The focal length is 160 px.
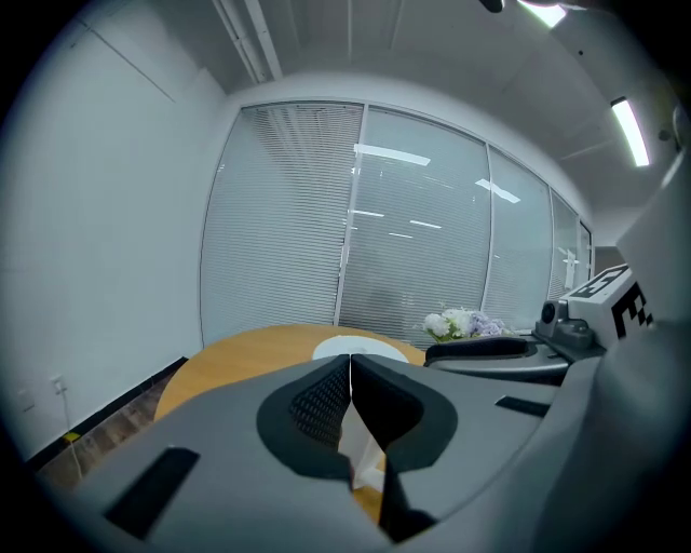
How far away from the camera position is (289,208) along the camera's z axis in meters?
0.980

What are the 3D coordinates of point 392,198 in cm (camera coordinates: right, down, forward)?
(30.1, -51.0, 99.2)

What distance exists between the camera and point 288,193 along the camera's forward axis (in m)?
0.975

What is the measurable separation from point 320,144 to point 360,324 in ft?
4.192

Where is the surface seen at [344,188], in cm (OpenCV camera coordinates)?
(-1.2, -56.7, 98.4)

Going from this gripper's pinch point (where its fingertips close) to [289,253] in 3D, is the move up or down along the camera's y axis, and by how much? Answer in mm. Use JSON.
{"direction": "up", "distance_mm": 194}

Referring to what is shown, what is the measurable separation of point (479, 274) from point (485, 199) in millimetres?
626

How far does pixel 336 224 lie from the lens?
39.03 inches

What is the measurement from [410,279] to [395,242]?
0.257 m

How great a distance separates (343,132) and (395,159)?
43.1 centimetres

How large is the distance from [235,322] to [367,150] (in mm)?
1525

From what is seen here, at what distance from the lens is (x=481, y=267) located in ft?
3.382

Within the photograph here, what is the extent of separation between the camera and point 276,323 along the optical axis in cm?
100.3

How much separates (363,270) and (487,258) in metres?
0.995

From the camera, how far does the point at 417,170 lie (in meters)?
0.988

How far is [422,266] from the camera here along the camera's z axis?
39.91 inches

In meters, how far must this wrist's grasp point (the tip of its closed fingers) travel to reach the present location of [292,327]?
0.834

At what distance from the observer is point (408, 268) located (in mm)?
1011

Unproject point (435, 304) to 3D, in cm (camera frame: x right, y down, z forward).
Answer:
(60.8, 19.6, 102.6)

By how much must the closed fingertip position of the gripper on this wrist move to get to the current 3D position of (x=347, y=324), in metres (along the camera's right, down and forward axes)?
(-0.006, 0.260, 0.899)

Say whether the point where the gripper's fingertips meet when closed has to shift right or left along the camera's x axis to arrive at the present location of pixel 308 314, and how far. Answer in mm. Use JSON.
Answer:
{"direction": "left", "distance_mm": 254}

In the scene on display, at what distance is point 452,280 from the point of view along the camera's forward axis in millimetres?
1025
